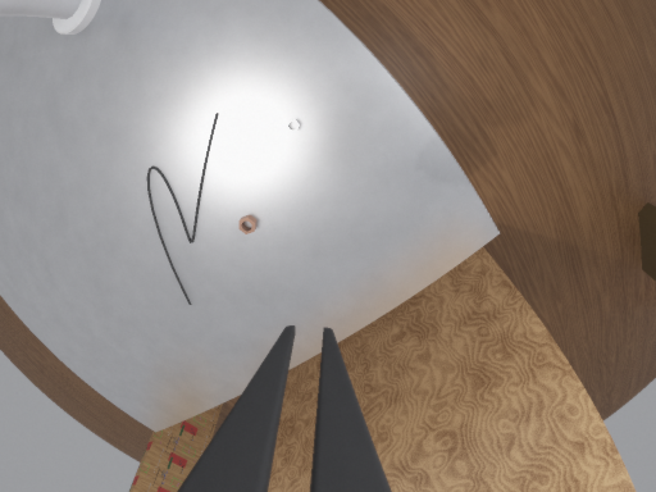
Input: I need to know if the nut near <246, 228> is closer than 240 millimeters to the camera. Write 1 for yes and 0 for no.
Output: 0
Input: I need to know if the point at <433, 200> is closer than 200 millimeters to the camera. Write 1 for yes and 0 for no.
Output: 0
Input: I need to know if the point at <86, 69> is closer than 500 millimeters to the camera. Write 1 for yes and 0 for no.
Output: 1
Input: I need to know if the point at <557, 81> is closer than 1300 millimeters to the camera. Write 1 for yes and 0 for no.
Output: 1
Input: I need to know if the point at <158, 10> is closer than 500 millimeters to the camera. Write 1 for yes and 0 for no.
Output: 1
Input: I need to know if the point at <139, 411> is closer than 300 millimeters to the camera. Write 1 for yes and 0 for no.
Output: 0
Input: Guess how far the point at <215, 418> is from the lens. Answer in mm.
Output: 1446 millimeters
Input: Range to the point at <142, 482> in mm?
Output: 862 millimeters
